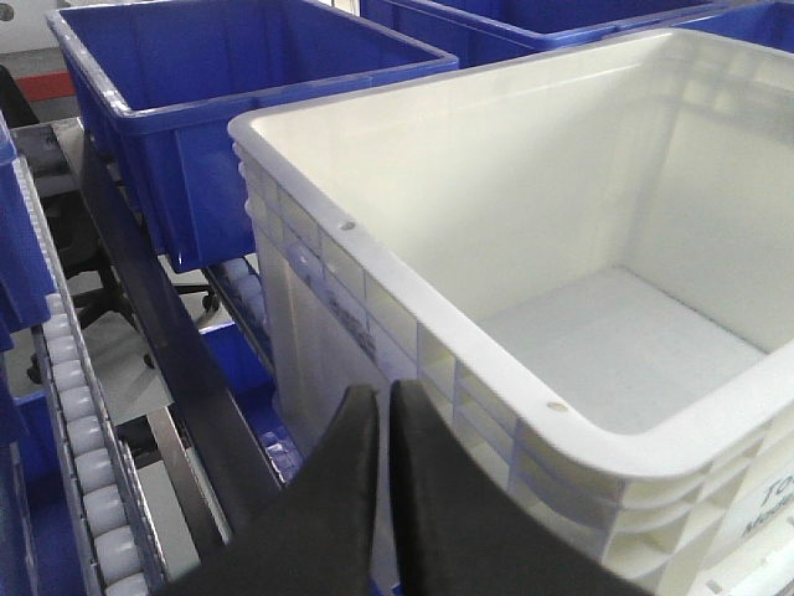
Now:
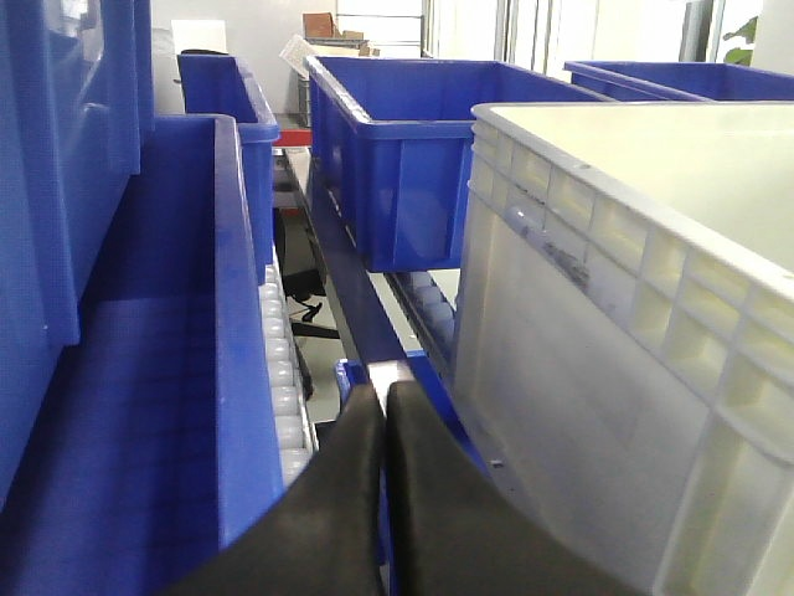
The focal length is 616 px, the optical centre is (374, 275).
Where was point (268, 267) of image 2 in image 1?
[51, 296]
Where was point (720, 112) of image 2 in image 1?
[492, 77]
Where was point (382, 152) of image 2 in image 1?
[154, 146]
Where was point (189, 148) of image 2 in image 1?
out of view
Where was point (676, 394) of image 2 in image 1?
hidden
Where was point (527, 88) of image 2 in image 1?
[314, 21]
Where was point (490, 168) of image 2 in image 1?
[260, 198]
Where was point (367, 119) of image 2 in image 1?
[127, 110]
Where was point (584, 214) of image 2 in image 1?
[358, 281]
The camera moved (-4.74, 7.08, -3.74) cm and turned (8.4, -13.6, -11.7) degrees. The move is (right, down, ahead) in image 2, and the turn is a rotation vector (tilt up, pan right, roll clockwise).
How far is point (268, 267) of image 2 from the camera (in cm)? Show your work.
Match in image 1: (51, 296)
Lens distortion: small
With the camera's turn undone = (51, 296) rotated by (-8.4, 13.6, 11.7) degrees = (211, 334)
Disparity in y = 334 − 267 = 67 px
Pixels from centre = 334 − 275 = 59 px
Depth = (focal length × move down − pixels from centre × move ahead) / disparity = (616 × 7.08 − 59 × (-3.74)) / 67 = (4361.28 − (-220.66)) / 67 = 4581.94 / 67 = 68.4 cm
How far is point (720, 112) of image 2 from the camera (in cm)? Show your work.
Match in image 1: (492, 77)
Lens distortion: small
With the camera's turn undone = (492, 77) rotated by (-8.4, 13.6, 11.7) degrees = (678, 205)
Disparity in y = 205 − 112 = 93 px
Pixels from centre = 205 − 275 = -70 px
Depth = (focal length × move down − pixels from centre × move ahead) / disparity = (616 × 7.08 − (-70) × (-3.74)) / 93 = (4361.28 − 261.8) / 93 = 4099.48 / 93 = 44.1 cm
